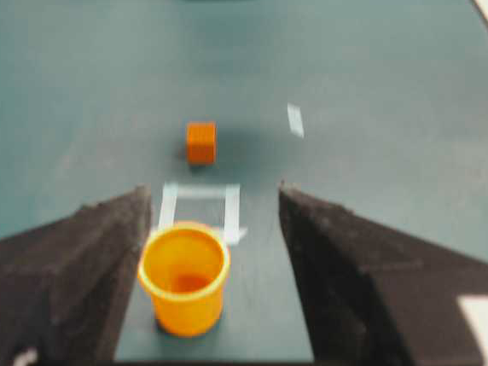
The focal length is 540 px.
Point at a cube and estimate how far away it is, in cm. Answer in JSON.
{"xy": [200, 142], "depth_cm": 48.6}
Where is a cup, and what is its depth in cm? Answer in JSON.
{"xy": [184, 278], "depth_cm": 38.6}
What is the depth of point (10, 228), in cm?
44.3
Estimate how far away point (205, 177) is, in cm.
48.6
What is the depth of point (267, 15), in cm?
73.8
